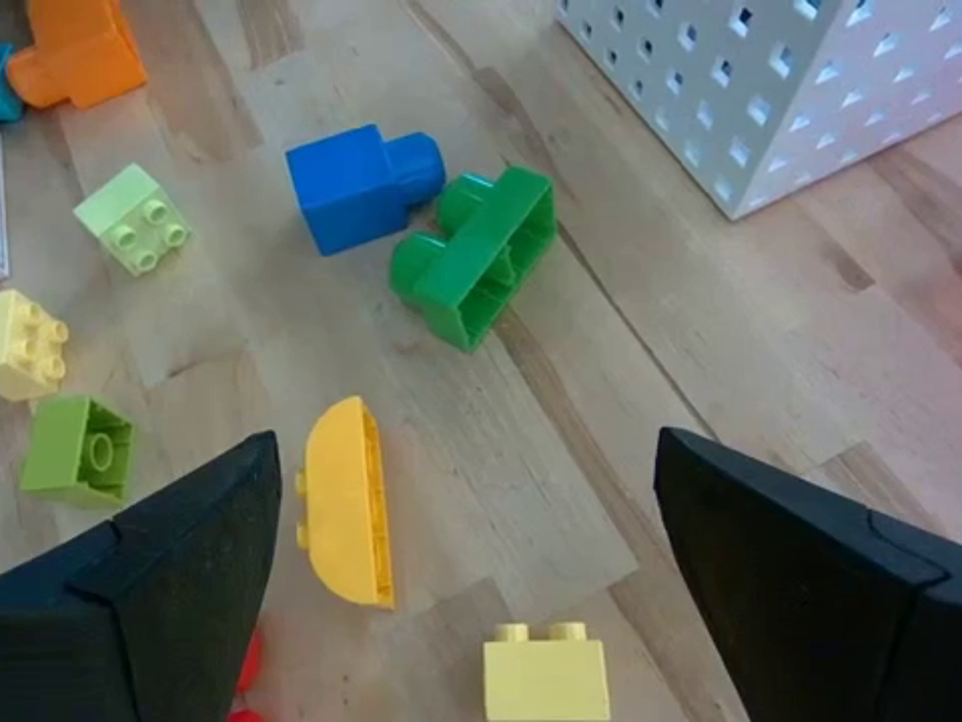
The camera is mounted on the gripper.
Input: Still short of the blue brick at pixel x=355, y=185 after the jaws advance 0.4 m straight ahead?
Output: nope
Input: left/right distance from the fingertips to the blue brick at pixel x=355, y=185
Output: left: 0.037 m
Input: Please report the distance between the fingertips and the green brick at pixel x=475, y=251.
Output: 0.132 m
